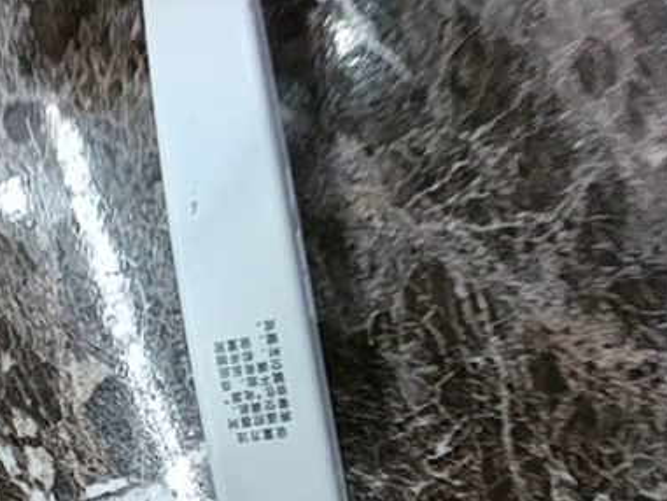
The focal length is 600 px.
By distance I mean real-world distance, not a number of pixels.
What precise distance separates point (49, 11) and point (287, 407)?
5.95 inches

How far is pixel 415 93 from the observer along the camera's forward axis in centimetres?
16.1

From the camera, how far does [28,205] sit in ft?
0.556

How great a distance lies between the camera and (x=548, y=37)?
160mm

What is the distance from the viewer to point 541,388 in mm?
150

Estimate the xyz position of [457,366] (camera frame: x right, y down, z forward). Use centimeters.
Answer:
(3.3, 3.0, 15.3)

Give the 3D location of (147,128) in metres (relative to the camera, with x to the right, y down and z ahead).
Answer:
(-0.054, -0.036, 0.168)

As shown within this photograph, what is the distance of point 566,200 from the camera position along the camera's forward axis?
0.507 feet

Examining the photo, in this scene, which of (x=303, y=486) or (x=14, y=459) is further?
(x=14, y=459)

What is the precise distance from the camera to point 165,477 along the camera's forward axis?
15.7 centimetres

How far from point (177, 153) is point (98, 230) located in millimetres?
45

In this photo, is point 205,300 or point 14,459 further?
point 14,459

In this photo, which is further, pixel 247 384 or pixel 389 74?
pixel 389 74

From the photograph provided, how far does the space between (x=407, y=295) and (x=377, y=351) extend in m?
0.017

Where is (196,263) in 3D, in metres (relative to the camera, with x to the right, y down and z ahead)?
(-0.031, 0.003, 0.136)

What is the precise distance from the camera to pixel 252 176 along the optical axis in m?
0.137

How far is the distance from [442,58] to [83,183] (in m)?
0.110

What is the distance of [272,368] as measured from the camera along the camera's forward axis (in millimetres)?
132

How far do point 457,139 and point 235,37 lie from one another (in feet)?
0.210

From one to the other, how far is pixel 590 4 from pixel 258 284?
5.02 inches

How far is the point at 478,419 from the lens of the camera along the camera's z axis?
15.1 cm
